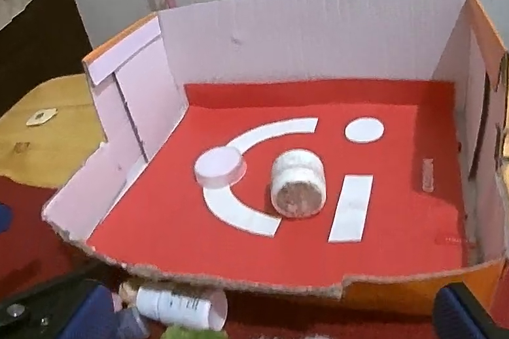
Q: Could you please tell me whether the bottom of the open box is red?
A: Yes, the bottom of the open box is red.
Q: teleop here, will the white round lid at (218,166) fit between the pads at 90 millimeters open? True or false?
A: True
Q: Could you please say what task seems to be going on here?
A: It looks like small containers and lids are being picked up from, or placed into, an open box.
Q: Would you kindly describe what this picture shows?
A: An open cardboard box with a red bottom and white shapes on it holds a small white container and a pale round lid, with another white bottle lying outside near the front edge.
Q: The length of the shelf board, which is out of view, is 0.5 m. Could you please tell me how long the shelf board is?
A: The shelf board is 0.5 m long.
